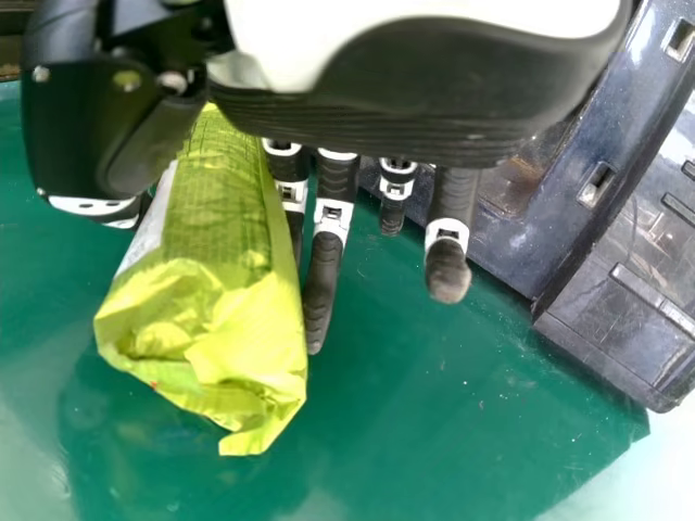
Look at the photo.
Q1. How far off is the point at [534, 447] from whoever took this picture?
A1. 0.14 meters

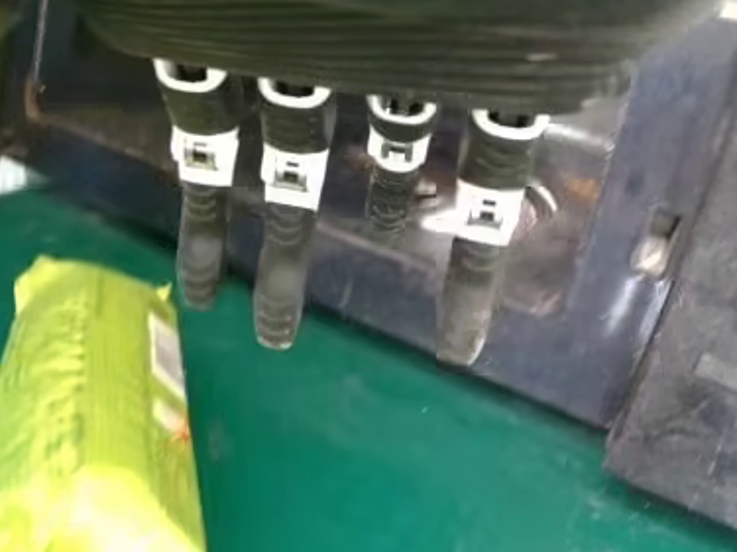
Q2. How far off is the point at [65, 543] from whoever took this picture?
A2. 0.13 meters

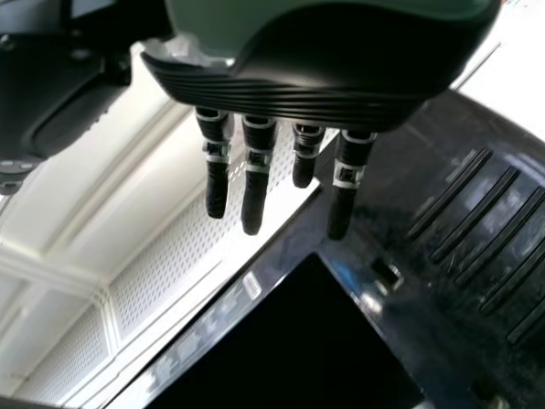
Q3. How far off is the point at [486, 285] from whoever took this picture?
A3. 0.13 meters

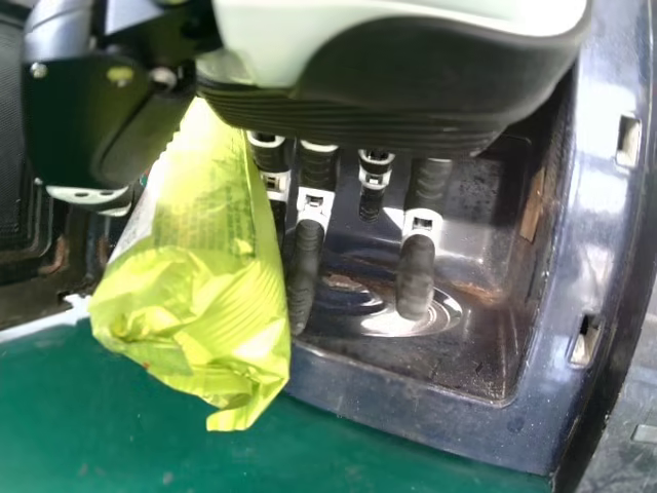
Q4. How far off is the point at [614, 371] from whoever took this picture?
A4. 0.13 meters

